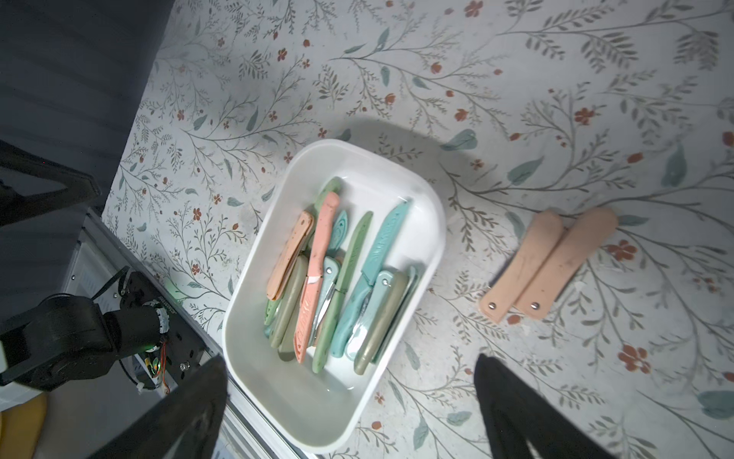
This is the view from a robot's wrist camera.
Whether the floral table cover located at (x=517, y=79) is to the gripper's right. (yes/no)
Yes.
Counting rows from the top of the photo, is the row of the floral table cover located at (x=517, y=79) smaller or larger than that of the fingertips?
Smaller.
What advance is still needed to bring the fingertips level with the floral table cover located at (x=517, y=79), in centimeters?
21.2
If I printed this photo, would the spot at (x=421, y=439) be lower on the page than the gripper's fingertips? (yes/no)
Yes.
